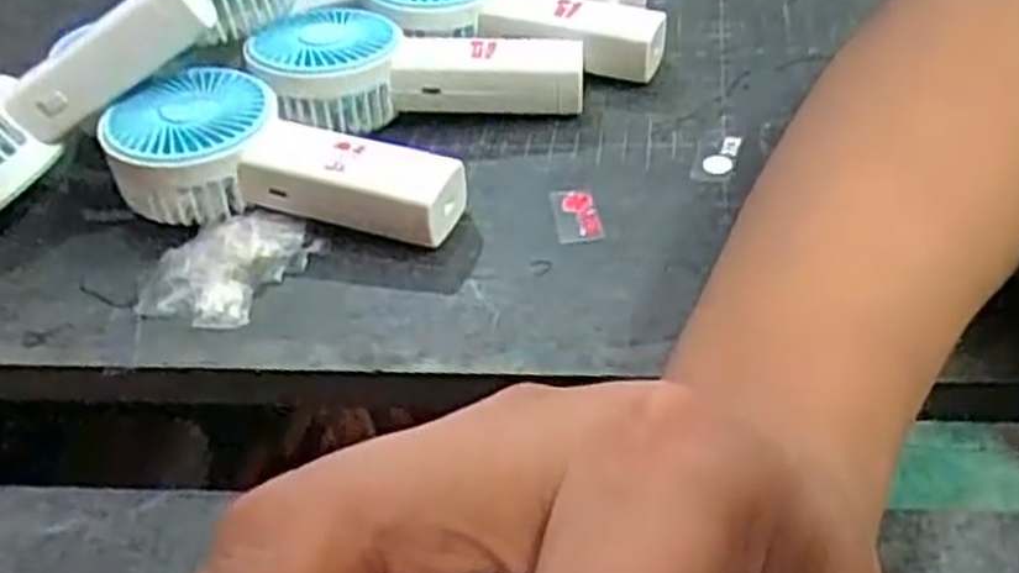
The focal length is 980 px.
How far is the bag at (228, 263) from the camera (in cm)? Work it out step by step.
Edges: (135, 312), (320, 242)
Real size ≈ 7.1 cm
Apparent size = √((320 − 135)² + (312 − 242)²) = 198 px
Distance = focal length × real size ÷ apparent size = 980 × 7.1 ÷ 198 = 35.1 cm
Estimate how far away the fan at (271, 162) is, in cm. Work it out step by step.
Edges: (98, 138), (465, 169)
Real size ≈ 14.0 cm
Apparent size = √((465 − 98)² + (169 − 138)²) = 368 px
Distance = focal length × real size ÷ apparent size = 980 × 14.0 ÷ 368 = 37.3 cm
